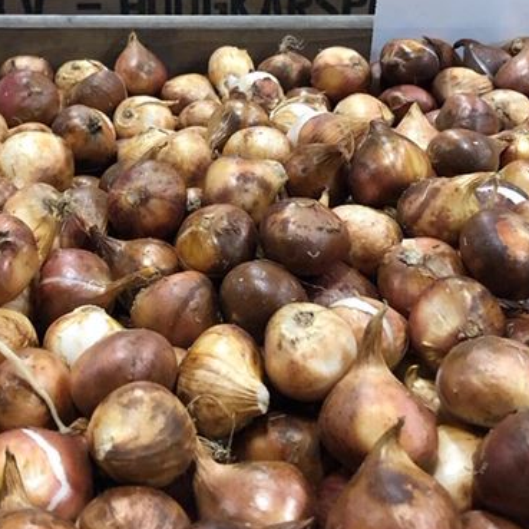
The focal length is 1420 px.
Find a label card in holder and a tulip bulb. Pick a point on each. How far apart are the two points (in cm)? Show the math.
Label card in holder: pixel (509, 10), depth ≈ 73.6 cm
Tulip bulb: pixel (222, 382), depth ≈ 54.4 cm
Offset across the image ≈ 21.6 cm
Depth offset = 73.6 − 54.4 = 19.2 cm
Distance = √(offset across the image² + depth offset²) = √(21.6² + 19.2²) = 28.9 cm
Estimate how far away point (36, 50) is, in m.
0.741
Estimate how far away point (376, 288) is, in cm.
59.7
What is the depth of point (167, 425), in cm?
52.6
